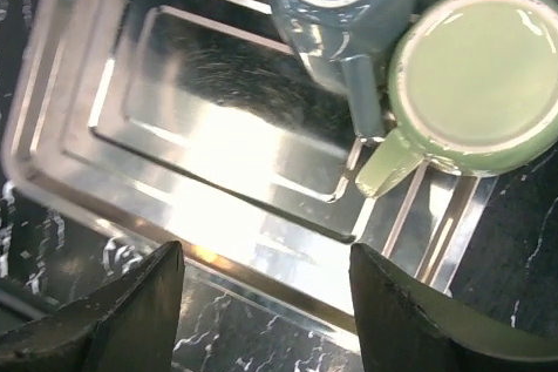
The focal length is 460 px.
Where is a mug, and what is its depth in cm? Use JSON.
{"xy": [489, 72], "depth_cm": 19.6}
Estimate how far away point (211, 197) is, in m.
0.335
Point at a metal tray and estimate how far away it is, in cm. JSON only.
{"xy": [165, 121], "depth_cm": 34.0}
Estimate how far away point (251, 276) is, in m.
0.330
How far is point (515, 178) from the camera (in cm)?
28.4
